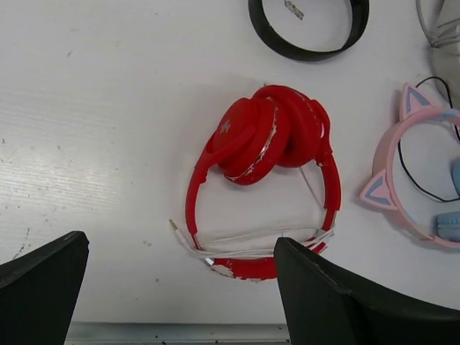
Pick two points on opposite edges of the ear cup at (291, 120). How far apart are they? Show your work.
Physical size ≈ 8.2 cm
Opposite edges: (279, 86), (307, 162)
Size in the image = √((307 − 279)² + (162 − 86)²) = 81 px
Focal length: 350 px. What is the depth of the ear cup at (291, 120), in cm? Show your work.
Depth = focal length × physical size ÷ size in the image = 350 × 8.2 ÷ 81 = 35.4 cm
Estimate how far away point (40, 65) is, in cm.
34.5
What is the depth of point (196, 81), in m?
0.39
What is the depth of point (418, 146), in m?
0.47
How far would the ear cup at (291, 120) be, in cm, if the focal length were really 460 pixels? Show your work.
Depth = focal length × physical size ÷ size in the image = 460 × 8.2 ÷ 81 = 46.6 cm
